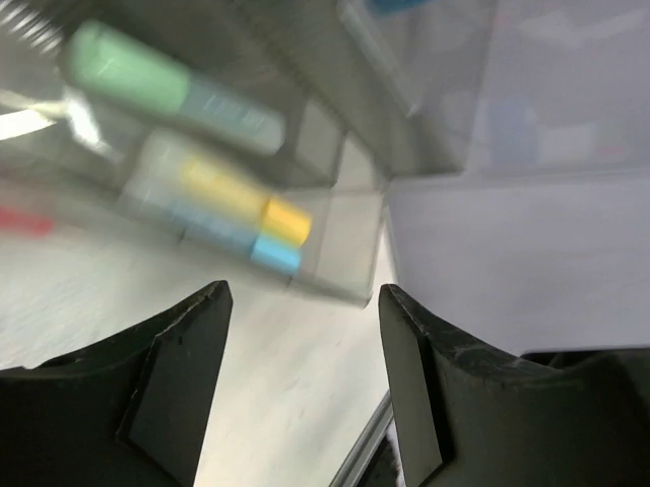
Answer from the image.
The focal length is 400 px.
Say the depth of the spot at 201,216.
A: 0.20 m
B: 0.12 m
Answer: A
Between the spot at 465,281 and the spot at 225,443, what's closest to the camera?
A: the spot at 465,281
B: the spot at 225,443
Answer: B
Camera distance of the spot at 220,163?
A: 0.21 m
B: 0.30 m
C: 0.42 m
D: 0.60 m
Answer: A
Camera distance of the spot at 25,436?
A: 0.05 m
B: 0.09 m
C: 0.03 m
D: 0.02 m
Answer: A
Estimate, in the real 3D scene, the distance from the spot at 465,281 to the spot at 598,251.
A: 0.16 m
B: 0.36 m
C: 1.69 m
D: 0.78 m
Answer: A
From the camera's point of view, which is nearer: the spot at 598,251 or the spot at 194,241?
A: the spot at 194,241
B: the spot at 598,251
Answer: A
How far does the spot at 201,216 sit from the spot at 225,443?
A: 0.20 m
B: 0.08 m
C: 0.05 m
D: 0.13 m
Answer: A
